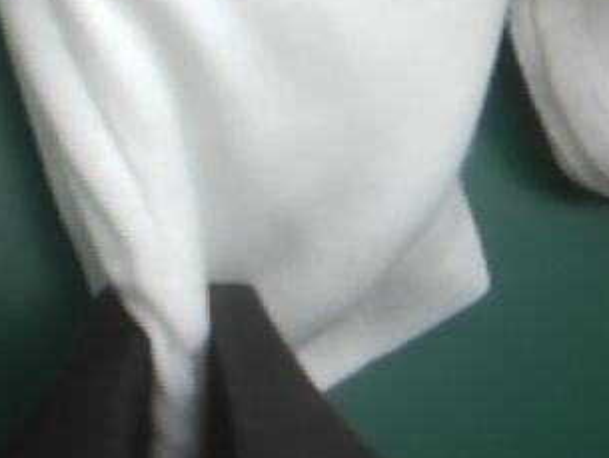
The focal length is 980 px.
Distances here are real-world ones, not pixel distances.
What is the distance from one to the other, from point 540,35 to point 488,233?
0.031 metres

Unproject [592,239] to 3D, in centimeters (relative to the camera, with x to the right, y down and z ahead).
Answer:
(4.3, 0.1, 15.9)

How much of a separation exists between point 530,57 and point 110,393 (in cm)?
9.0

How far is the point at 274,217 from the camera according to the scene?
12.5 centimetres

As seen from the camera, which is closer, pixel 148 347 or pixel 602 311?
pixel 148 347

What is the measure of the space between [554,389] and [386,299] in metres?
0.029

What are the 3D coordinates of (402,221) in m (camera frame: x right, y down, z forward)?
(0.013, -0.001, 0.134)

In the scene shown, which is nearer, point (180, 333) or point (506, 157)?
point (180, 333)

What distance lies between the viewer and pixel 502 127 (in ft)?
0.508

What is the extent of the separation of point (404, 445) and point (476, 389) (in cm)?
1.4

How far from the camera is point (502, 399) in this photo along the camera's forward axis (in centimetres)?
15.2

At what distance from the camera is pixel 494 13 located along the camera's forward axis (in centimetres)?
14.3

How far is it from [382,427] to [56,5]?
0.074 m

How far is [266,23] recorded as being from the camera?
122 millimetres

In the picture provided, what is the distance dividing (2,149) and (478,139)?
7.1 cm

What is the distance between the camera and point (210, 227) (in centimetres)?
12.2

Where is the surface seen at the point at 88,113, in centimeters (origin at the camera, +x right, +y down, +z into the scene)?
(-2.6, -1.4, 11.5)

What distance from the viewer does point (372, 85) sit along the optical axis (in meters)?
0.130

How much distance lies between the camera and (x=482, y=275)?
5.94 inches

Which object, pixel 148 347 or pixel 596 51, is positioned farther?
pixel 596 51

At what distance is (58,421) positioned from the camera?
0.283ft
